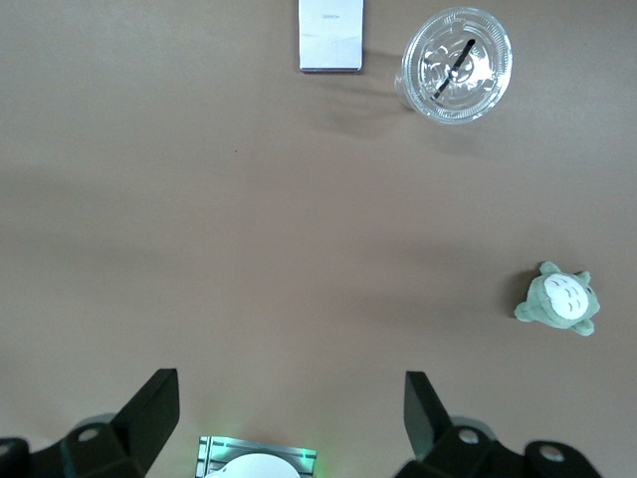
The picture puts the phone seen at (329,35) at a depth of 45.1 centimeters.
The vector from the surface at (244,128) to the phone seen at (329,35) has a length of 15.3 centimeters.
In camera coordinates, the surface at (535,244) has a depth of 54.8 centimeters.
